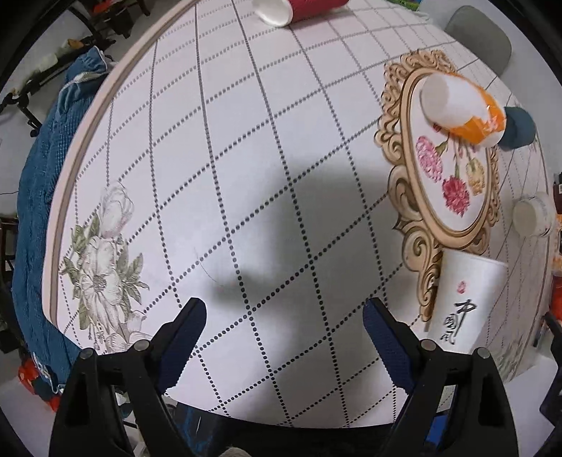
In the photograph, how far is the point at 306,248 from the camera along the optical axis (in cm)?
19.0

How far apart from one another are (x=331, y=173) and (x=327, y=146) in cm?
2.8

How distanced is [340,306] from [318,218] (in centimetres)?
8.4

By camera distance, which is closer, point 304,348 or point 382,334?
point 382,334

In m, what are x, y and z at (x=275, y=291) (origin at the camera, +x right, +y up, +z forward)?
(-0.005, -0.055, 0.186)

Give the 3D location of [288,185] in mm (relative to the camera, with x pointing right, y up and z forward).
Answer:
(7, 38, 193)

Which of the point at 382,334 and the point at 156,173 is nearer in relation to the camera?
the point at 382,334

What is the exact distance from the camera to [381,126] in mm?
202

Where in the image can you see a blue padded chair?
(49, 195)

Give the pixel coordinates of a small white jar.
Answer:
(533, 215)

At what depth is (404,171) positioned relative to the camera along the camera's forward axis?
0.657 ft

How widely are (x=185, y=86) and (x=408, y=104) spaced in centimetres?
26.5

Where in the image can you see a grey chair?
(481, 34)

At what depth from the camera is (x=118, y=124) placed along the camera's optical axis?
7.38 inches

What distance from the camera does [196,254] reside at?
0.18 meters

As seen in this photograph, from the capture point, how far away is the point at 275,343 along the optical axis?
183mm

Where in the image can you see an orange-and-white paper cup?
(464,108)

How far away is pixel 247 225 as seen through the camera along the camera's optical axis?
7.44 inches

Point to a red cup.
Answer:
[300, 8]

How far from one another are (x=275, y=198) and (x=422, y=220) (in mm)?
156

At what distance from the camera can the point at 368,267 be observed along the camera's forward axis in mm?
192
